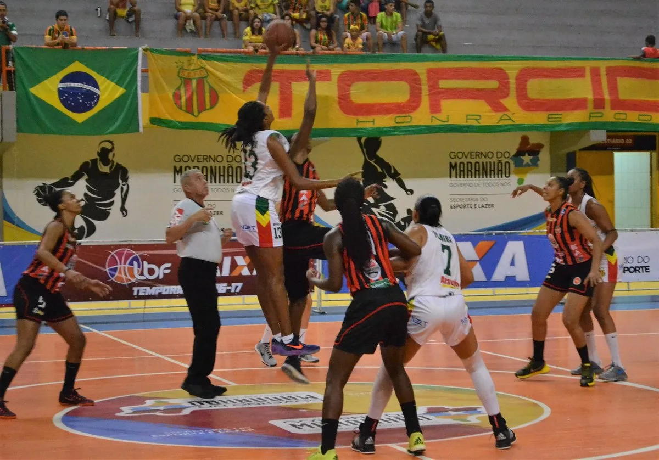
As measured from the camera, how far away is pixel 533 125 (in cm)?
1855

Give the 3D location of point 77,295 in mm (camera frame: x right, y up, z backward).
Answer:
(-4293, -1119, -14172)

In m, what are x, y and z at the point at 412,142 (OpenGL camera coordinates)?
(2.05, 2.15, -20.58)

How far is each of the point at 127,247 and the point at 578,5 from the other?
48.1 feet

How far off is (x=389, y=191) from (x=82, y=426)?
14.3 meters

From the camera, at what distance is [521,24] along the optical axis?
2192 cm

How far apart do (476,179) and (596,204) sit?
12453 mm

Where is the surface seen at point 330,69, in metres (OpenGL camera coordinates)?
(0.03, 3.38, -17.48)

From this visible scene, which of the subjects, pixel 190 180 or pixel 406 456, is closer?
pixel 406 456

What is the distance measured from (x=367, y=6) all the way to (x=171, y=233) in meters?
14.9

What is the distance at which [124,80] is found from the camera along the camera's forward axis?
16094mm

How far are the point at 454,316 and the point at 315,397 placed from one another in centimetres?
250

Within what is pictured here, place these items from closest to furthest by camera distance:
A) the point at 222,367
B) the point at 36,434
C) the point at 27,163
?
the point at 36,434 < the point at 222,367 < the point at 27,163

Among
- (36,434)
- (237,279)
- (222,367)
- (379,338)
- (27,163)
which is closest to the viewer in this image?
(379,338)

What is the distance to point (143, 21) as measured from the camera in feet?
63.3

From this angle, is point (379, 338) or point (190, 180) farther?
point (190, 180)

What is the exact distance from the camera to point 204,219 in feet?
24.4

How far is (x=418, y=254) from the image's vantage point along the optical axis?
5527mm

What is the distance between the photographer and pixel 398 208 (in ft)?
66.2

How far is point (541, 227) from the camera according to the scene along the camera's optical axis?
2120 centimetres

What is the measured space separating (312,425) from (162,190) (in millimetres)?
13137

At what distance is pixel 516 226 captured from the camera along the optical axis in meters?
21.1
